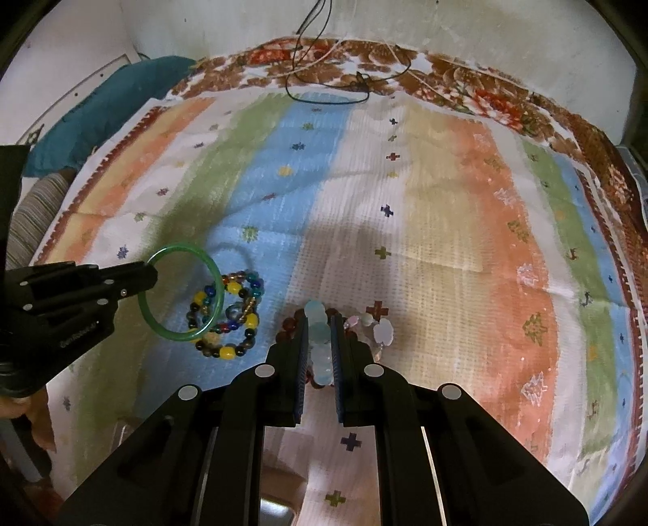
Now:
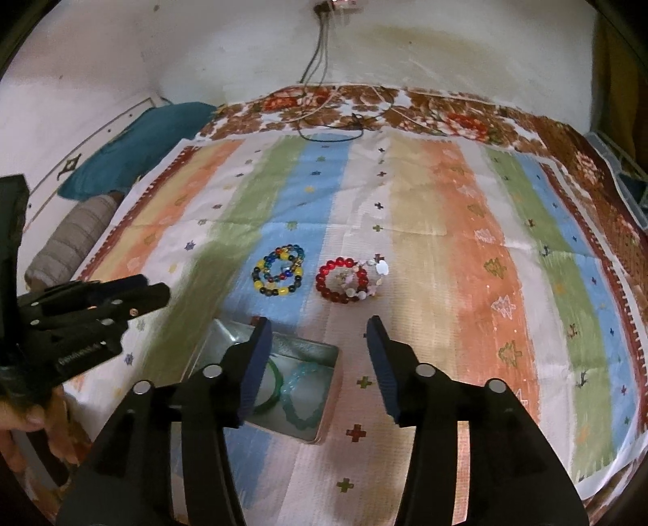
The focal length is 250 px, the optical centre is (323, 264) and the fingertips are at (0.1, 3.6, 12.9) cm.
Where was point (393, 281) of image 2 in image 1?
[398, 358]
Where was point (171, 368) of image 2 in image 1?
[103, 435]
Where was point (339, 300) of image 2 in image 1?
[310, 381]
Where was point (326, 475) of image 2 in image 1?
out of view
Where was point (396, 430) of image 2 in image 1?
out of view
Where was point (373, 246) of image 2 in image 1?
[373, 285]
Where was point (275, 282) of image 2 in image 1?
[217, 334]
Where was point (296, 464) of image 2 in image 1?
out of view
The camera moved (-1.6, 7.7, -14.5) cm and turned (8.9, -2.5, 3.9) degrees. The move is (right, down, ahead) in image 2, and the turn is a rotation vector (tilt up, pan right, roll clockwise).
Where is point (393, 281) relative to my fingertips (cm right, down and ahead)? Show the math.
In image 1: (398, 358)
Lens distortion: small
With the camera's turn undone = (398, 358) rotated by (-8.9, 2.5, -3.9) degrees = (424, 401)
Disparity in y = 401 - 281 = 120 px
Pixels from centre = 401 - 264 = 137 px
Depth = (focal length * move down - pixels from centre * move ahead) / disparity = (250 * 7.7 - 137 * (-14.5)) / 120 = (1925 - (-1986.5)) / 120 = 3911.5 / 120 = 32.6 cm
Right of the camera ~ 9.4 cm
Down from the camera ~ 2.4 cm
From the fingertips = (right, down, depth) - fingertips = (9.4, 2.4, 32.6) - (0.1, 3.6, 12.9) = (9.3, -1.2, 19.7) cm
Between the fingers? no
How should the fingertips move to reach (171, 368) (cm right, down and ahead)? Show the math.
In image 1: (103, 435)
Lens distortion: too large to triangulate
Depth ~ 26.0 cm
Right of the camera ~ -19.7 cm
Down from the camera ~ 13.6 cm
From the fingertips = (right, down, depth) - fingertips = (-19.7, 13.6, 26.0) - (0.1, 3.6, 12.9) = (-19.8, 10.0, 13.1) cm
Between the fingers? no
